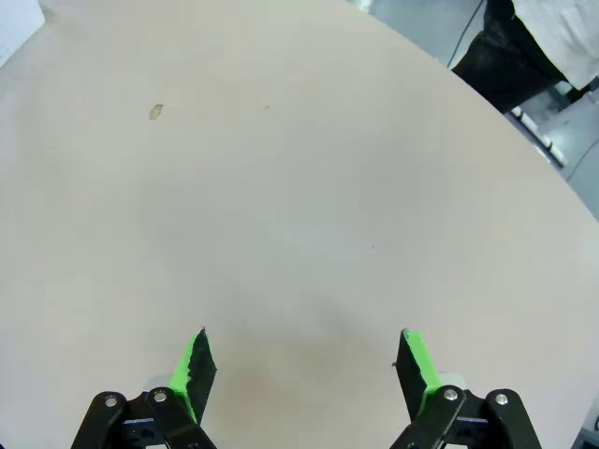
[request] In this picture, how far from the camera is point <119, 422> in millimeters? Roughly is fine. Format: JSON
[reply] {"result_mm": 76}
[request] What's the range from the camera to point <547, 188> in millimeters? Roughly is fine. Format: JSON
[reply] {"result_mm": 311}
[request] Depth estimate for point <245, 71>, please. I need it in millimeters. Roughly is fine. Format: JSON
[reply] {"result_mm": 282}
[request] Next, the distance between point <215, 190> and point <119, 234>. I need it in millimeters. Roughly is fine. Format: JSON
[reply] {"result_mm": 85}
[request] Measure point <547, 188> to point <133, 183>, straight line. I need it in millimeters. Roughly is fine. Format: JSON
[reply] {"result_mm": 419}
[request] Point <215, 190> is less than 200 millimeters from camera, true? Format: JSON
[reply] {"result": false}
